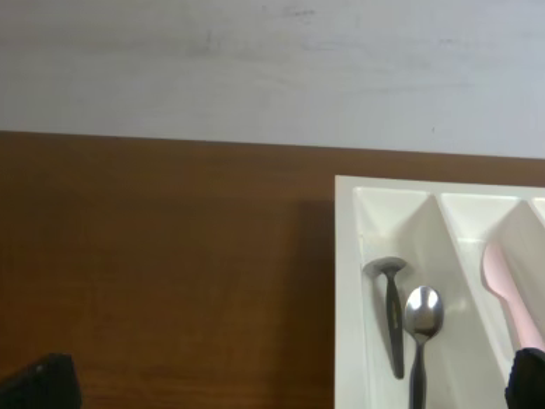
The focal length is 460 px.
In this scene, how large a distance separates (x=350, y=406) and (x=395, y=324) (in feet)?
0.385

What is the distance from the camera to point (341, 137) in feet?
2.008

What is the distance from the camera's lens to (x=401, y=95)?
1.901ft

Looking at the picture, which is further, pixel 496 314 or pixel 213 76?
pixel 213 76

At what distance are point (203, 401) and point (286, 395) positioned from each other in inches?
2.02

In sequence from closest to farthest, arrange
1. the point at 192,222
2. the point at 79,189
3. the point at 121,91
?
the point at 192,222
the point at 79,189
the point at 121,91

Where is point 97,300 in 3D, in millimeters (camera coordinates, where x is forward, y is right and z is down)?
(362, -137, 75)

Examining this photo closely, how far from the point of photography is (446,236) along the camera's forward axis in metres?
0.359

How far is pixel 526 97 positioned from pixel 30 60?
64.5cm

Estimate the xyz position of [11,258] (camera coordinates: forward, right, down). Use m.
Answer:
(0.411, -0.229, 0.048)

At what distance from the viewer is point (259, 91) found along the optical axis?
1.950 feet

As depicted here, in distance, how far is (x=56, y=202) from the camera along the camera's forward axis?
1.632ft

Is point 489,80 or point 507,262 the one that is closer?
point 507,262

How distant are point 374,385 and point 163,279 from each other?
19.2 centimetres

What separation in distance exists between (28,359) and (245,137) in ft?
1.283

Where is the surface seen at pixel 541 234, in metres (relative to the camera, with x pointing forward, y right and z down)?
(0.364, 0.224, 0.025)

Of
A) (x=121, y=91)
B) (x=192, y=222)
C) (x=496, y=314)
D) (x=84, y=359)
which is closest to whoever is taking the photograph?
(x=84, y=359)

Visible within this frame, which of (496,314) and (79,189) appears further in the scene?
(79,189)

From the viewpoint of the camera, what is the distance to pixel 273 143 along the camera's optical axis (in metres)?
0.626

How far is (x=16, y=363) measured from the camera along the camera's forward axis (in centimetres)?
30.9

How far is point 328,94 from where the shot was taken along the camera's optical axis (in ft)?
1.925

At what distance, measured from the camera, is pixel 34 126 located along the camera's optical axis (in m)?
0.655

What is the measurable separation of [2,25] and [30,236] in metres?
0.320
